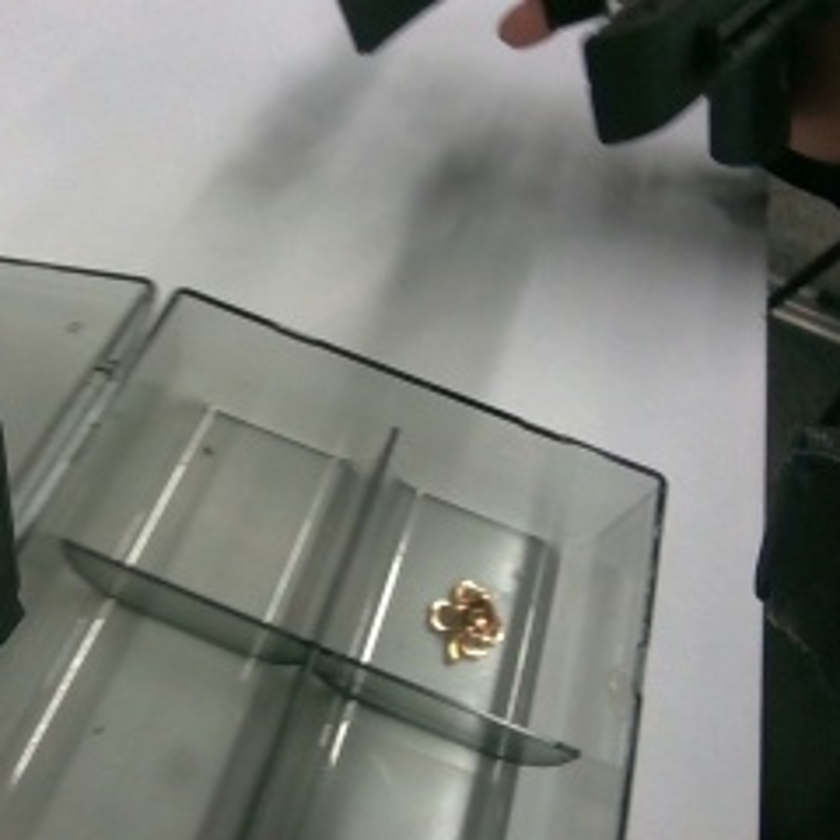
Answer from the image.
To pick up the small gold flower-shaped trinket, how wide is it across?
1.5 cm
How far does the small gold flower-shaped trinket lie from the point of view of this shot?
19.4 cm
